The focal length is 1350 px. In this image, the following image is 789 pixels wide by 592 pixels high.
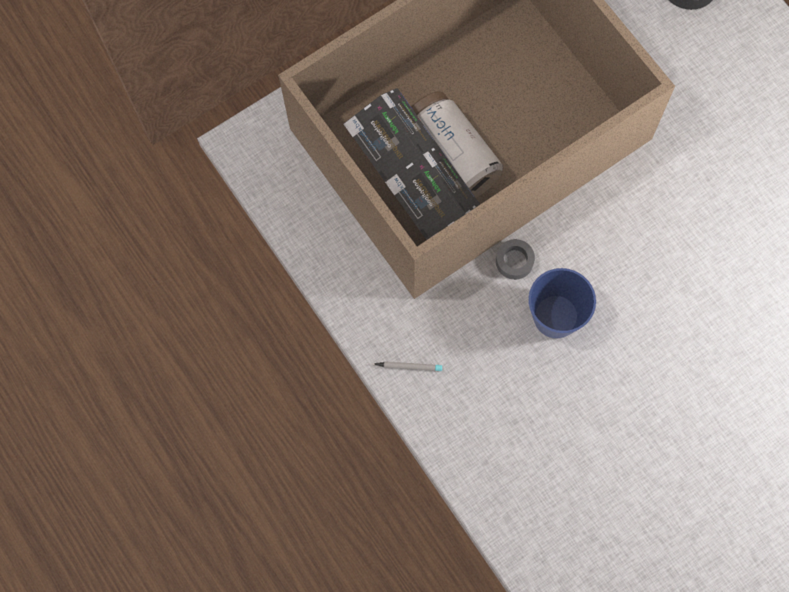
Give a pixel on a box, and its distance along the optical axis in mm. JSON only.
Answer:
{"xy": [411, 163], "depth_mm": 1701}

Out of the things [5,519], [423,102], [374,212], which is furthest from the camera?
[5,519]

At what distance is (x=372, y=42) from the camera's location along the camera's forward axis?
1.76m

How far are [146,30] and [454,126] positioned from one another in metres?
0.72

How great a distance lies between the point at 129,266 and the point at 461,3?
3.261 feet

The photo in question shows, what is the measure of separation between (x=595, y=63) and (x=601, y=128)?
0.649 feet

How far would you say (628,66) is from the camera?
175.2cm

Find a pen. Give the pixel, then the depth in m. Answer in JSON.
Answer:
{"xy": [409, 365], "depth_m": 1.761}

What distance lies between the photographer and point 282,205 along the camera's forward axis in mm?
1834

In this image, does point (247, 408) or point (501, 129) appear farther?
point (247, 408)

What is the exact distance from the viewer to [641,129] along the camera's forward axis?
177.1 cm

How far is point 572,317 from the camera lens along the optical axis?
178.1cm

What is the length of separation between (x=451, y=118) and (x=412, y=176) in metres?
0.12

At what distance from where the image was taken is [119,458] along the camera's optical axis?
2.45 m

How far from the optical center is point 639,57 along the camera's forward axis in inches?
67.09

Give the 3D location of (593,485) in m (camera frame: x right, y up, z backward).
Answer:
(0.255, -0.242, -1.722)

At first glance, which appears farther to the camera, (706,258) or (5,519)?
(5,519)

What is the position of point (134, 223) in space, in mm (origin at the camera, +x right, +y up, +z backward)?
(-497, 138, -2576)

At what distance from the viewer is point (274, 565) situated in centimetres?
239.2
